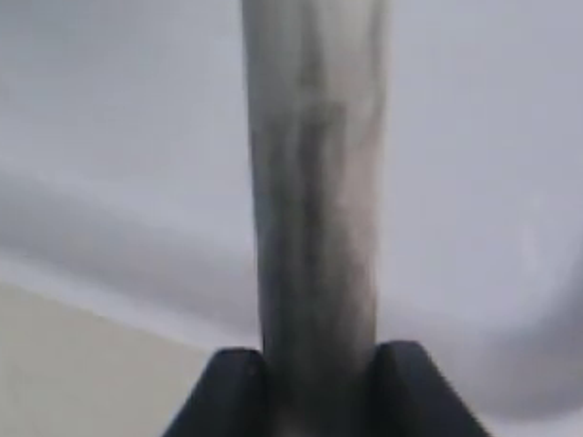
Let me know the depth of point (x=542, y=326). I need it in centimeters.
18.1 centimetres
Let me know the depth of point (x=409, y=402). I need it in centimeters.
10.0 centimetres
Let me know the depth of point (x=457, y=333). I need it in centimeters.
18.5 centimetres
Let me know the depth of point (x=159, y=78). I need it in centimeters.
18.3 centimetres
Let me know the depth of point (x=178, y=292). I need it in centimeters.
19.3 centimetres
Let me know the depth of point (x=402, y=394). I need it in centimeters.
10.2 centimetres
